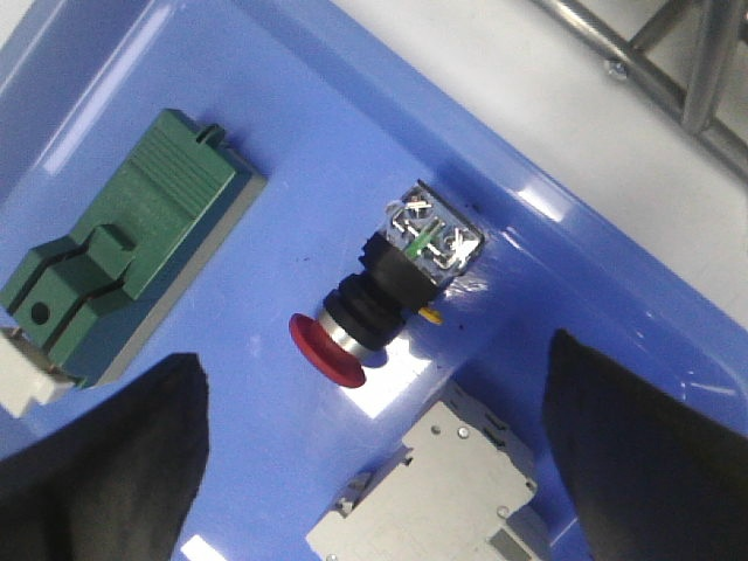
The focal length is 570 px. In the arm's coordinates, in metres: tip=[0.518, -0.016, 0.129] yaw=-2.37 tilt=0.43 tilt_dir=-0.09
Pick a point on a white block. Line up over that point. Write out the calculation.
White block: pixel (440, 497)
Spot straight below the gripper: (449, 334)
Gap right in the image ~ 0.003 m
Gap up in the image ~ -0.047 m
Image right, in the arm's axes = (cos(yaw), sin(yaw)) = (cos(-2.37), sin(-2.37)) = (-0.717, -0.697)
Image up, in the arm's axes = (-sin(yaw), cos(yaw)) = (0.697, -0.717)
Move = gap right * image right + gap up * image up = 0.003 * (-0.717, -0.697) + (-0.047) * (0.697, -0.717) = (-0.035, 0.032) m
New position = tip + move = (0.518, -0.016) + (-0.035, 0.032) = (0.483, 0.016) m
Distance to move = sqrt((-0.035)**2 + 0.032**2) = 0.047 m
Already lined up (within 0.02 m)? 0.047 >= 0.02, so no
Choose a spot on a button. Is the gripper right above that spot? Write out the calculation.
Button: pixel (379, 299)
Spot straight below the gripper: (449, 334)
Gap right in the image ~ -0.022 m
Gap up in the image ~ 0.015 m
Image right, in the arm's axes = (cos(yaw), sin(yaw)) = (cos(-2.37), sin(-2.37)) = (-0.717, -0.697)
Image up, in the arm's axes = (-sin(yaw), cos(yaw)) = (0.697, -0.717)
Move = gap right * image right + gap up * image up = -0.022 * (-0.717, -0.697) + 0.015 * (0.697, -0.717) = (0.026, 0.005) m
New position = tip + move = (0.518, -0.016) + (0.026, 0.005) = (0.544, -0.011) m
Distance to move = sqrt(0.026**2 + 0.005**2) = 0.026 m
Lined up (within 0.02 m)? 0.026 >= 0.02, so no
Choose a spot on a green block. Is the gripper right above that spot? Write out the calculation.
Green block: pixel (117, 275)
Spot straight below the gripper: (449, 334)
Gap right in the image ~ -0.123 m
Gap up in the image ~ 0.019 m
Image right, in the arm's axes = (cos(yaw), sin(yaw)) = (cos(-2.37), sin(-2.37)) = (-0.717, -0.697)
Image up, in the arm's axes = (-sin(yaw), cos(yaw)) = (0.697, -0.717)
Move = gap right * image right + gap up * image up = -0.123 * (-0.717, -0.697) + 0.019 * (0.697, -0.717) = (0.101, 0.072) m
New position = tip + move = (0.518, -0.016) + (0.101, 0.072) = (0.619, 0.056) m
Distance to move = sqrt(0.101**2 + 0.072**2) = 0.124 m
Lined up (within 0.02 m)? 0.124 >= 0.02, so no
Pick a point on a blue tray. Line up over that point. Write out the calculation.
Blue tray: pixel (304, 152)
Spot straight below the gripper: (449, 334)
Gap right in the image ~ -0.062 m
Gap up in the image ~ 0.071 m
Image right, in the arm's axes = (cos(yaw), sin(yaw)) = (cos(-2.37), sin(-2.37)) = (-0.717, -0.697)
Image up, in the arm's axes = (-sin(yaw), cos(yaw)) = (0.697, -0.717)
Move = gap right * image right + gap up * image up = -0.062 * (-0.717, -0.697) + 0.071 * (0.697, -0.717) = (0.094, -0.008) m
New position = tip + move = (0.518, -0.016) + (0.094, -0.008) = (0.612, -0.024) m
Distance to move = sqrt(0.094**2 + (-0.008)**2) = 0.094 m
Already lined up (within 0.02 m)? 0.094 >= 0.02, so no
